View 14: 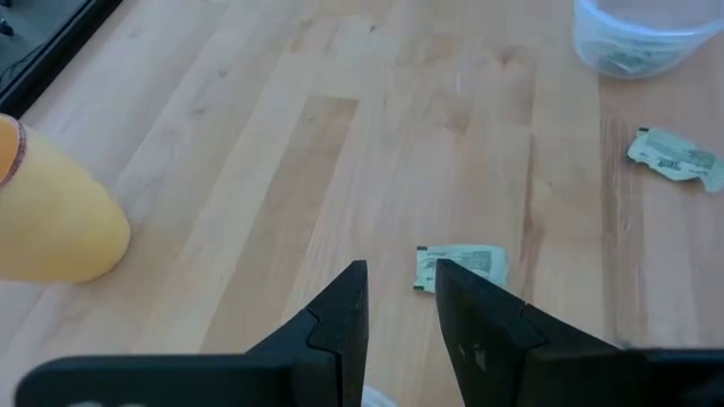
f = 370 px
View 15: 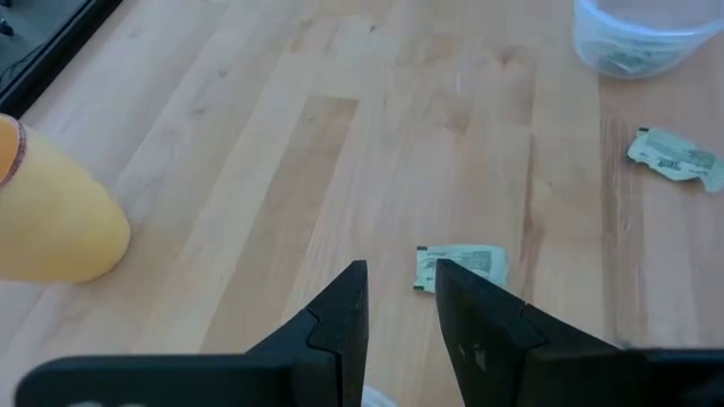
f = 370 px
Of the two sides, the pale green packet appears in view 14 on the right.
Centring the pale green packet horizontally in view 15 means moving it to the left.
